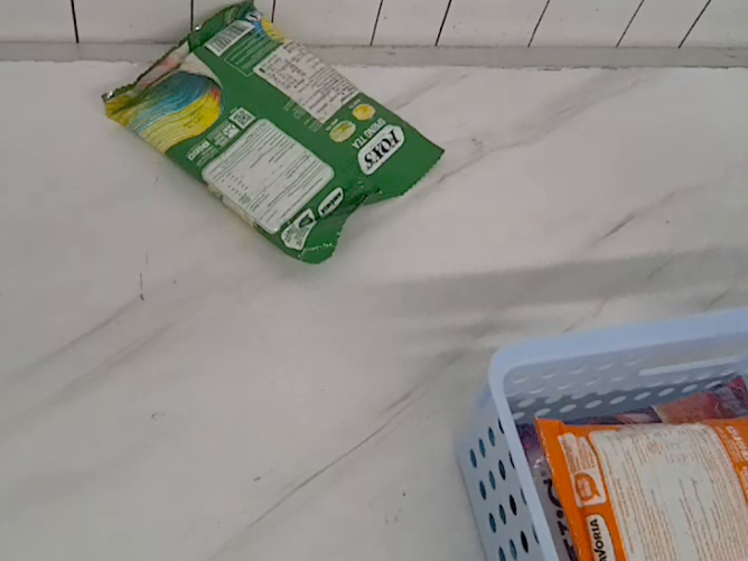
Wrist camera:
Would the green candy bag at (x=240, y=104) go between two walls 4.7 inches apart?
no

If you stretched a string from the green candy bag at (x=240, y=104) straight to the orange candy bag at (x=710, y=514), how long would it be? (in inches) Number only.
12.5

Now determine: the orange candy bag at (x=710, y=514) or the green candy bag at (x=240, y=104), which is farther from the camera?
green candy bag

